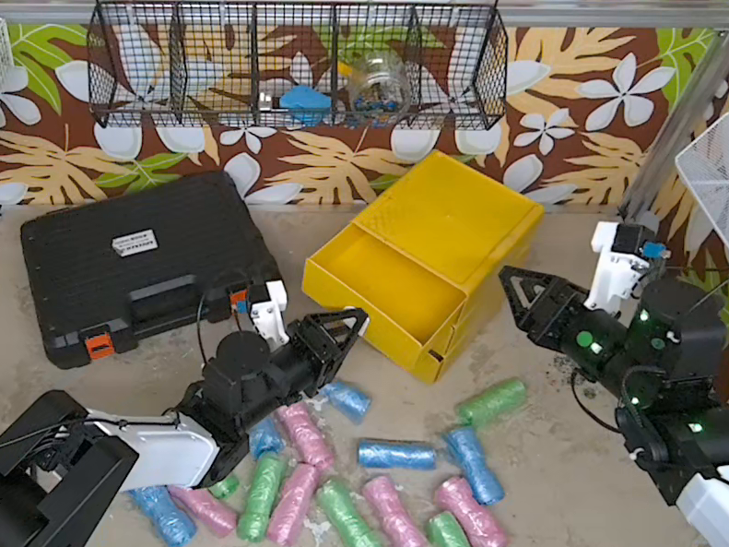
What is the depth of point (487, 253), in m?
0.877
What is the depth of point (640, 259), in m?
0.650
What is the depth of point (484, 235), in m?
0.897
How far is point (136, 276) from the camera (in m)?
1.051
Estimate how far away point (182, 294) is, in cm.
104.3
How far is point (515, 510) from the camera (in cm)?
89.5
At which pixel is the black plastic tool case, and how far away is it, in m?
(110, 275), 1.057 m
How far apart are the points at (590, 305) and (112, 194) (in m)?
0.859
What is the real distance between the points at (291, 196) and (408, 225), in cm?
38.6
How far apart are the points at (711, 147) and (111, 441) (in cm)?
103.5
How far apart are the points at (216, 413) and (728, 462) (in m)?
0.465
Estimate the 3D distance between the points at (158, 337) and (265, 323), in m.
0.272
